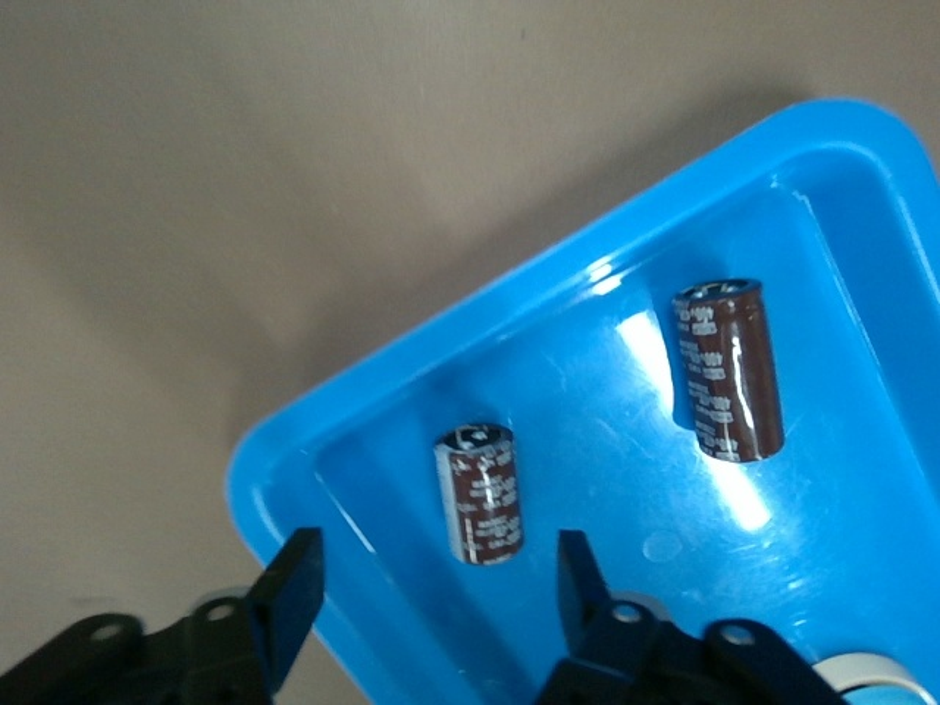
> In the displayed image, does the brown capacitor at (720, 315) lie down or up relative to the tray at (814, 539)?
up
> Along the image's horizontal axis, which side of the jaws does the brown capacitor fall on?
right
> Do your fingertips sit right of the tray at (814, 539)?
no
